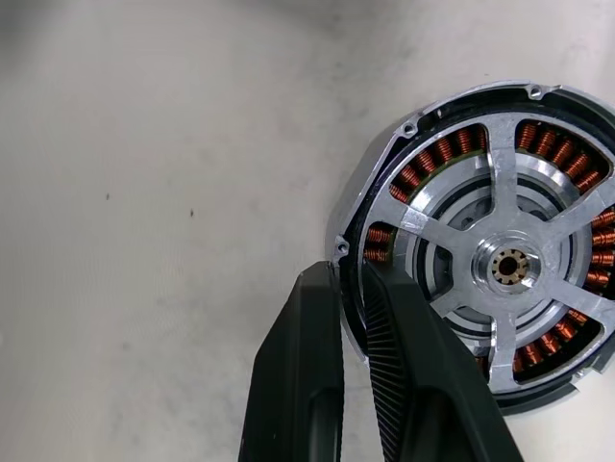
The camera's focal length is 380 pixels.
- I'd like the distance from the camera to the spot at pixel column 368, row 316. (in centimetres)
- About 8 cm.
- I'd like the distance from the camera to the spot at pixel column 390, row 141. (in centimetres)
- About 10 cm.
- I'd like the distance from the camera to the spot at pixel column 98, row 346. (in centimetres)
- About 11 cm.
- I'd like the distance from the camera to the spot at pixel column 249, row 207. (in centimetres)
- About 11 cm.
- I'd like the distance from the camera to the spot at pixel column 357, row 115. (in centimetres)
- About 12 cm.
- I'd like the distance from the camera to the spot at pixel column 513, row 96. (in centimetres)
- About 10 cm.
